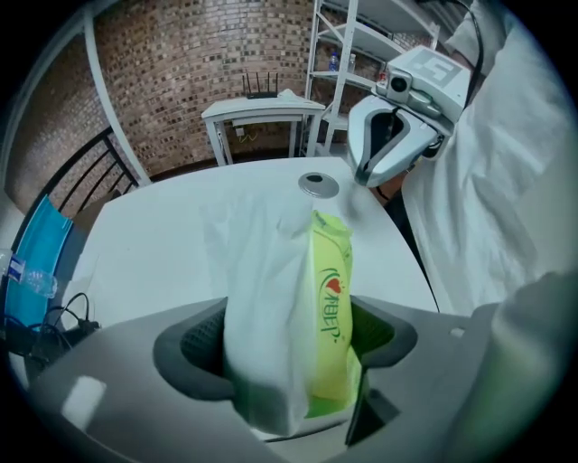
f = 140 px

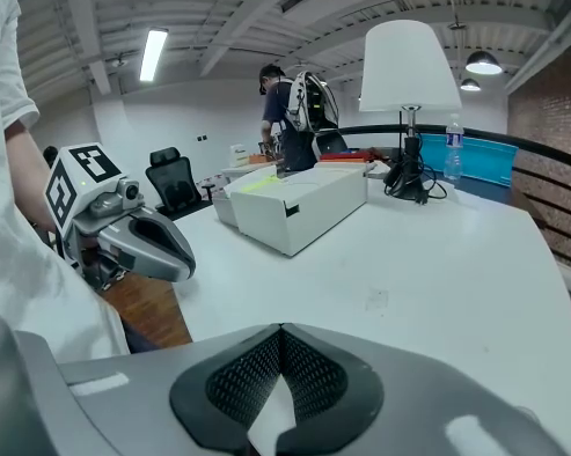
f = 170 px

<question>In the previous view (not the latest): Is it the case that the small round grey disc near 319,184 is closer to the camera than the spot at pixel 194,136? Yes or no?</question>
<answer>yes</answer>
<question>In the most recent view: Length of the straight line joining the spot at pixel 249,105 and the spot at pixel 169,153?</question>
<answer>2992mm</answer>
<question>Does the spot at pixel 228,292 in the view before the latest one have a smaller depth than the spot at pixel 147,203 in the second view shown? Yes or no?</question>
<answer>yes</answer>
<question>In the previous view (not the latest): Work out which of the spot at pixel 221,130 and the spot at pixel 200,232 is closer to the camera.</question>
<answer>the spot at pixel 200,232</answer>
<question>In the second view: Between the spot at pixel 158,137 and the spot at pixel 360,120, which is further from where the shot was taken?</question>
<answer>the spot at pixel 360,120</answer>
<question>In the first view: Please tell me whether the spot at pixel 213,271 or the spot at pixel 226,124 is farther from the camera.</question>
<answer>the spot at pixel 226,124</answer>
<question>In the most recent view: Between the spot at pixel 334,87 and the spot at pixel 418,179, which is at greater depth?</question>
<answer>the spot at pixel 334,87</answer>
